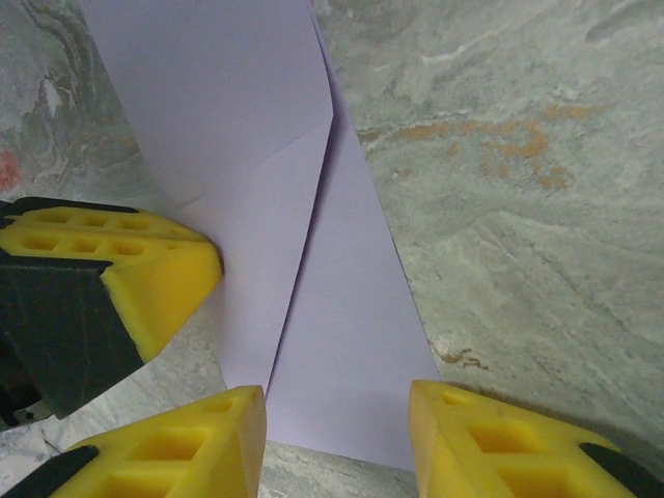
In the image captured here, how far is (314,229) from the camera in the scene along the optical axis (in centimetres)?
11.2

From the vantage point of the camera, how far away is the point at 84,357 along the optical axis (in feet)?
0.397

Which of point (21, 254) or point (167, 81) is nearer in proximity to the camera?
point (21, 254)

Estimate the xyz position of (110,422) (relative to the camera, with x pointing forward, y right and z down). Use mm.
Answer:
(326, -181, 141)

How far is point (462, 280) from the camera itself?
0.286ft

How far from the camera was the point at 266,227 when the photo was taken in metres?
0.126

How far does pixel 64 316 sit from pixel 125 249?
0.027 metres

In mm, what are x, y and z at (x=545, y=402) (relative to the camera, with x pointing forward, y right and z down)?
(82, 43, 31)

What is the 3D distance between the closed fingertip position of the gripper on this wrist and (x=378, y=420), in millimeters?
30

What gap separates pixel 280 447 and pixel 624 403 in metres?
0.123

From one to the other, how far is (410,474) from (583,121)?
10.0 centimetres

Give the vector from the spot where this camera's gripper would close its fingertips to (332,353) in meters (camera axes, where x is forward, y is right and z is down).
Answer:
(0.028, -0.001, -0.004)

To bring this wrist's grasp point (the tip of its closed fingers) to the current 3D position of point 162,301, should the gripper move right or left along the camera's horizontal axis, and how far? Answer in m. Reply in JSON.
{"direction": "left", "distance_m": 0.055}

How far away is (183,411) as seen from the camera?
3.04 inches

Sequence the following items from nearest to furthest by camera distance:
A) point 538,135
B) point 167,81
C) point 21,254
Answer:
point 538,135
point 21,254
point 167,81

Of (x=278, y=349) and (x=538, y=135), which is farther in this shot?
(x=278, y=349)

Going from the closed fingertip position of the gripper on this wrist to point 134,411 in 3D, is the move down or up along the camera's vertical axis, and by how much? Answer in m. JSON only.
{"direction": "down", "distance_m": 0.075}

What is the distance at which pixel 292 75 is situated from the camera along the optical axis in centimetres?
10.2

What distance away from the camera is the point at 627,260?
0.218 ft

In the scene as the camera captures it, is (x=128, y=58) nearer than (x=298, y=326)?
No

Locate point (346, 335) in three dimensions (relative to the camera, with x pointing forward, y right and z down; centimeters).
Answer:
(11.6, 0.4, 2.5)

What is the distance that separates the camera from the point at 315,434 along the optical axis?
139mm

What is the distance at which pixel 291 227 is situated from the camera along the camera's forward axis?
0.389 feet

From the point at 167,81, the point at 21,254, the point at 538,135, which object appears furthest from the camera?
the point at 167,81

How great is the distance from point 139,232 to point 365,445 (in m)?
0.101

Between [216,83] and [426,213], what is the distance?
7.8 cm
